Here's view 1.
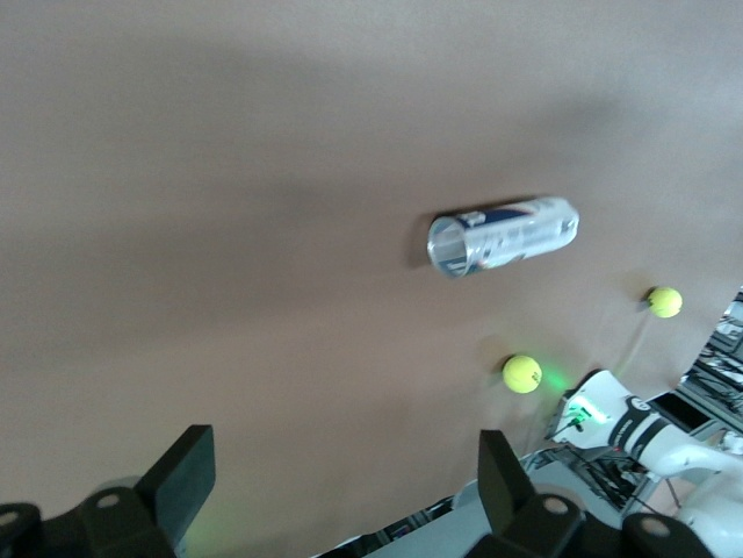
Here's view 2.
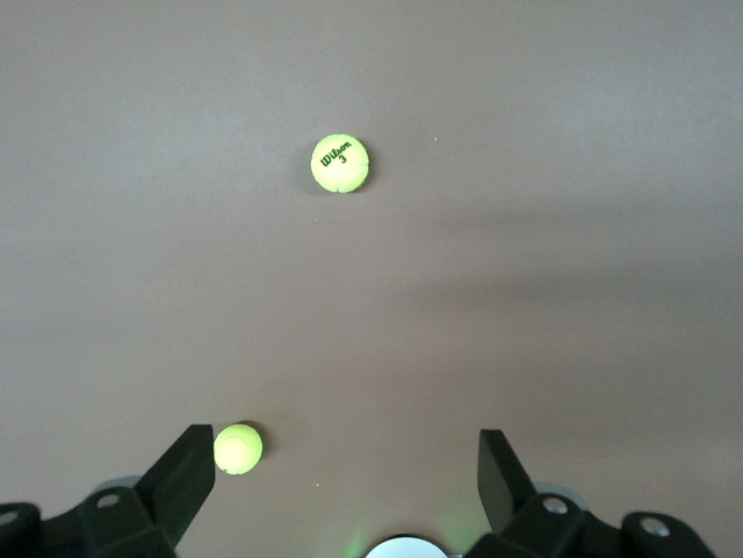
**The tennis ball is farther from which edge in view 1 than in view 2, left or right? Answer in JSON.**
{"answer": "left"}

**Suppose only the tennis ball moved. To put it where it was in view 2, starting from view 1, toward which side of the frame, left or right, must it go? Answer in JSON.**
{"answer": "left"}

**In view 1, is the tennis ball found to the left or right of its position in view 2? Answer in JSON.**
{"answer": "right"}

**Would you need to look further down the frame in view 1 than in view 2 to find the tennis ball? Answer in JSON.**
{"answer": "yes"}

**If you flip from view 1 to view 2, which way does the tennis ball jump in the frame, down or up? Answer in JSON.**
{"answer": "up"}

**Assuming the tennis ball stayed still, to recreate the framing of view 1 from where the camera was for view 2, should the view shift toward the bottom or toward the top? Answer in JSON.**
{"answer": "toward the top"}

